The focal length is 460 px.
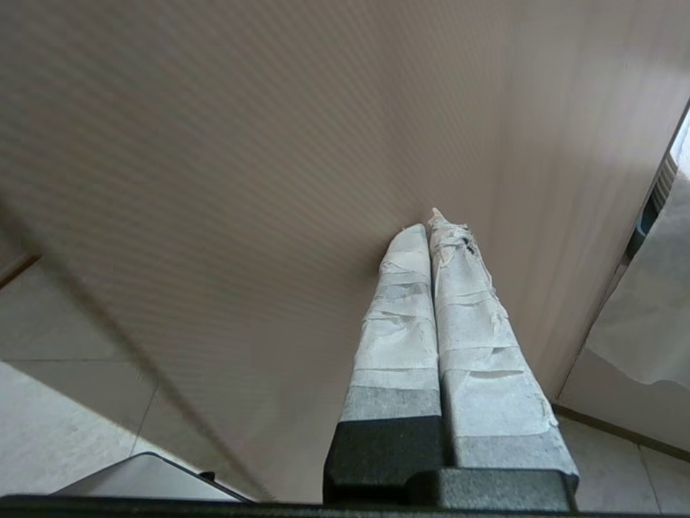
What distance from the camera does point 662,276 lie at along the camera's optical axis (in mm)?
478

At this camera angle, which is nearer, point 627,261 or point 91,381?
point 627,261

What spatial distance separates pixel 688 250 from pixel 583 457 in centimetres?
45.9

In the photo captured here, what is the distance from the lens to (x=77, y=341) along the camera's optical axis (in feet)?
3.531

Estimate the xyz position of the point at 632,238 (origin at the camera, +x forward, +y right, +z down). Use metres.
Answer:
(0.468, 0.312, -0.022)

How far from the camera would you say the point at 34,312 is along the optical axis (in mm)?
1156

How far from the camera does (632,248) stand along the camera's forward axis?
1.562ft

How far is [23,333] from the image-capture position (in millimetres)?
1116

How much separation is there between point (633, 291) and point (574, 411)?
0.353 metres

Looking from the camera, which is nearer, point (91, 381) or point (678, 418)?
point (678, 418)

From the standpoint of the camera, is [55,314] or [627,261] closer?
[627,261]

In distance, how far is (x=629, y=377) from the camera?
598 millimetres

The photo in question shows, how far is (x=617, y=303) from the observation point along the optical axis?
53.0cm

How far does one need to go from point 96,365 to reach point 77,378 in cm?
4.1

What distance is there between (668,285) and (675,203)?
96 millimetres

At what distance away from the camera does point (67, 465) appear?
87.6cm

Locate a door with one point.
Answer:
(215,179)

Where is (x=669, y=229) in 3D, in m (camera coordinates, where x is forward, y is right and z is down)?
(0.450, 0.342, -0.031)
